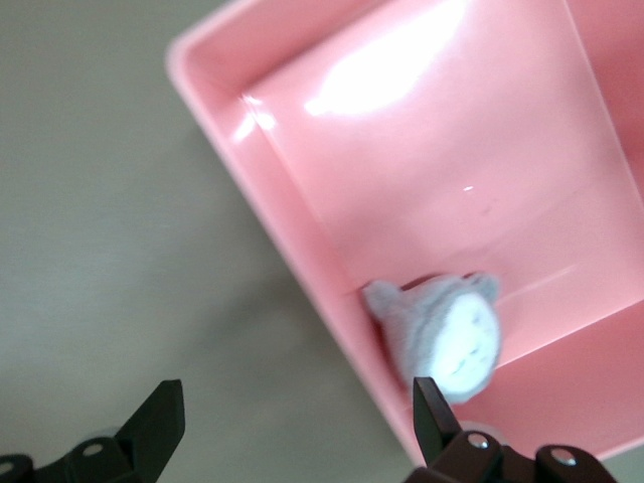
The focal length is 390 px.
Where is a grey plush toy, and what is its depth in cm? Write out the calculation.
Position in the image: (441, 327)
Endpoints: (387, 344), (500, 335)
Size in the image = sqrt((500 - 387)^2 + (344 - 335)^2) = 113 px
Physical size: about 8.0 cm
Depth = focal length * physical size / size in the image = 390 * 8.0 / 113 = 27.6 cm
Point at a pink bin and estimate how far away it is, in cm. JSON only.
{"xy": [404, 140], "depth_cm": 28.7}
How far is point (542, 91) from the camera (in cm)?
27.6
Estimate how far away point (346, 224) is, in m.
0.307
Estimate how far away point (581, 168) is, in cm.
29.0
